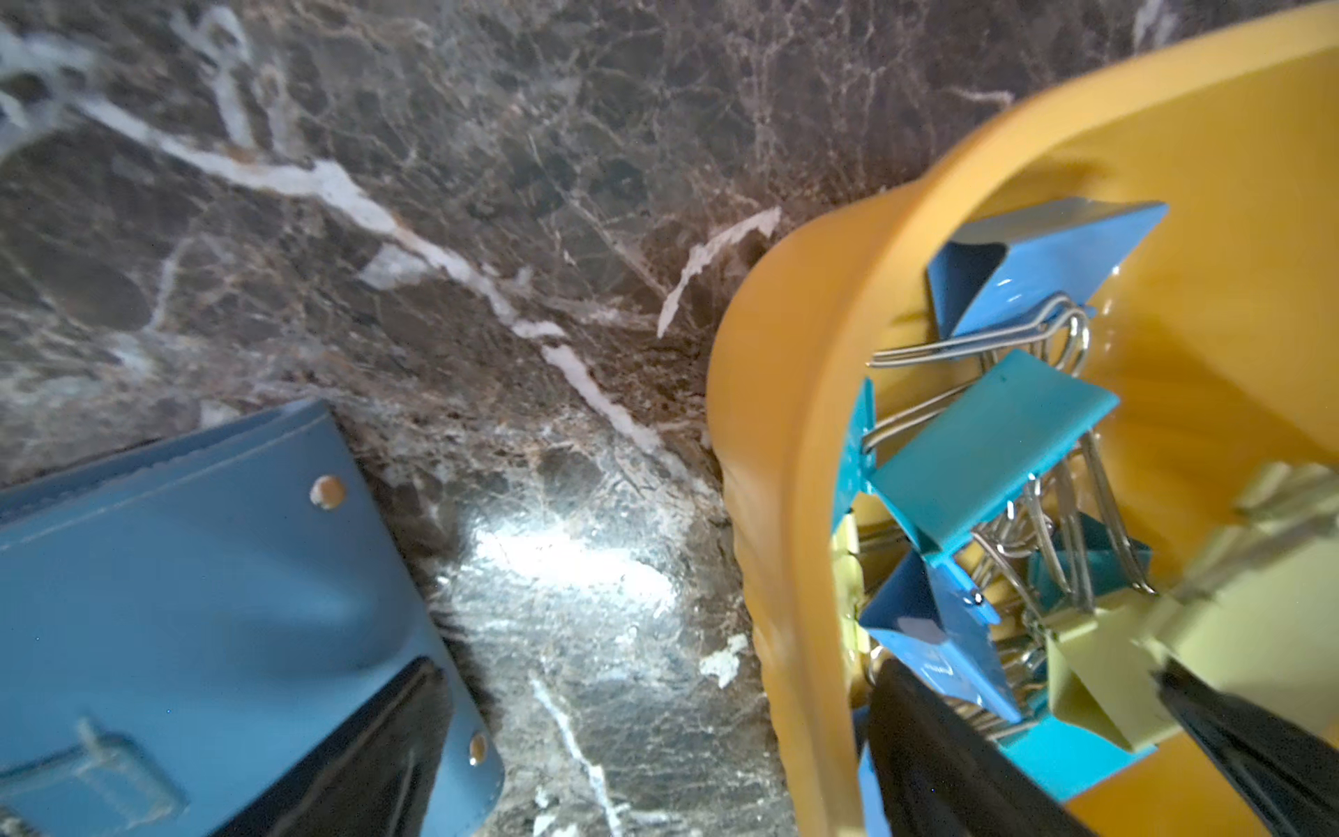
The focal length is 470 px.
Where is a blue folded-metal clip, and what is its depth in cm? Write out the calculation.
Position in the image: (1015, 423)
Edges: (901, 525), (1067, 375)
Size in pixels = sqrt((1067 - 901)^2 + (525 - 375)^2) = 224 px
Real size: about 5.3 cm
Depth = focal length * real size / size in pixels = 470 * 5.3 / 224 = 11.1 cm
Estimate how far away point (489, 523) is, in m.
0.12
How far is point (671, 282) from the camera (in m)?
0.11
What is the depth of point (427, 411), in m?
0.11
